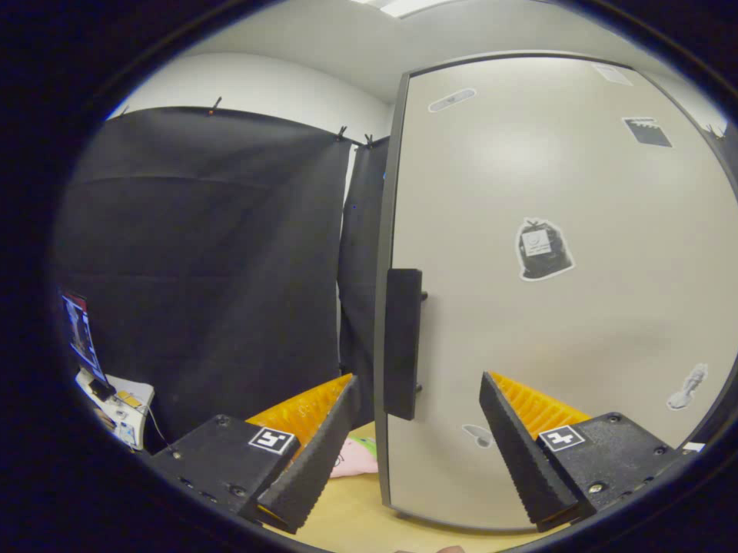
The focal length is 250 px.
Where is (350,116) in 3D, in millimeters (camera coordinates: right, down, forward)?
(-227, -1495, 1630)

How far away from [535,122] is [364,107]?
83.23 inches

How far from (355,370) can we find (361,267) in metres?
0.514

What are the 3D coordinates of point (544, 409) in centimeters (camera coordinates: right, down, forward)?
(7.7, 7.1, 7.5)

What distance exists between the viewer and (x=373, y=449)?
1.647 ft

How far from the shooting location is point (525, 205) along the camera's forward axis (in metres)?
0.167

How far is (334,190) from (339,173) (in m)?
0.118

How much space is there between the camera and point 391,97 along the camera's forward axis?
1.552m

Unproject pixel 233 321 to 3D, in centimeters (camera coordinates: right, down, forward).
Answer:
(-50.2, 17.7, 78.5)

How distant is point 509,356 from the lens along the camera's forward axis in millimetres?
169

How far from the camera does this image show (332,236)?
3.452 feet

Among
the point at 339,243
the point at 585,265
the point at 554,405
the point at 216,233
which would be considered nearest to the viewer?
the point at 554,405

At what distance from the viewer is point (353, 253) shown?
1044 millimetres

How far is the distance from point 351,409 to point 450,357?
0.398 ft

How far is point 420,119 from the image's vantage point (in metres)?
0.255

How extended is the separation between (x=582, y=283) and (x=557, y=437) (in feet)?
0.456

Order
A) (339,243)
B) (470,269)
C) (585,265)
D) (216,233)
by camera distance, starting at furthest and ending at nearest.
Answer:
(339,243), (216,233), (470,269), (585,265)

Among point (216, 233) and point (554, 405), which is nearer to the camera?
point (554, 405)

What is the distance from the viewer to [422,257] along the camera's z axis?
0.784ft

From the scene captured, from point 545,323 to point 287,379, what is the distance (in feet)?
3.074

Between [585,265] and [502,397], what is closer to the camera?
[502,397]

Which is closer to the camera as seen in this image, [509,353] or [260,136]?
[509,353]

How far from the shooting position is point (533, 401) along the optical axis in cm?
8.6
